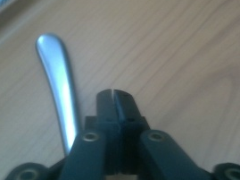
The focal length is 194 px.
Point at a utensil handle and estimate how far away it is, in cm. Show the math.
Location: (58, 82)
Edges: (52, 95), (74, 89)
Size in the image = sqrt((74 - 52)**2 + (95 - 89)**2) = 23 px
Real size ~ 1.4 cm
Depth = focal length * real size / size in the image = 194 * 1.4 / 23 = 11.8 cm
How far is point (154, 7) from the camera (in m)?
0.146
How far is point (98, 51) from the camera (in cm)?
13.1
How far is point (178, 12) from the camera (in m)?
0.146
